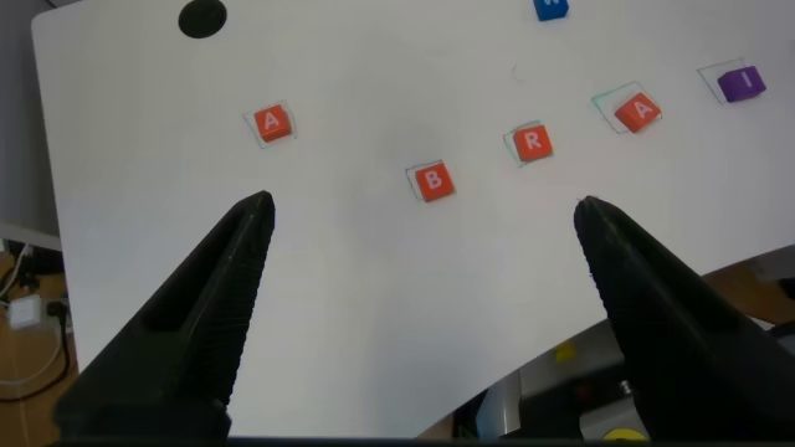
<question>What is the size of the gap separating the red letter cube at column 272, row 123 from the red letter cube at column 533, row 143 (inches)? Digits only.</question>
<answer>9</answer>
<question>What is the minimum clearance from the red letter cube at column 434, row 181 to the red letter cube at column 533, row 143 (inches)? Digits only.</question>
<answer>3</answer>
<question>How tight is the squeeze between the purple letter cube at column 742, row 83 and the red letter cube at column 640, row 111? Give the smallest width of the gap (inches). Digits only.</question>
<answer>3</answer>
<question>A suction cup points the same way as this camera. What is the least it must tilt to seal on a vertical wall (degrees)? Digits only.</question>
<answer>75</answer>
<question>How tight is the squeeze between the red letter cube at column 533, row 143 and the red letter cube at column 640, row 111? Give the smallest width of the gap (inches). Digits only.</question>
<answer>3</answer>
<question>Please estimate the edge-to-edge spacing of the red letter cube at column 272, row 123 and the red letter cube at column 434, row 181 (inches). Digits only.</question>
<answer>5</answer>
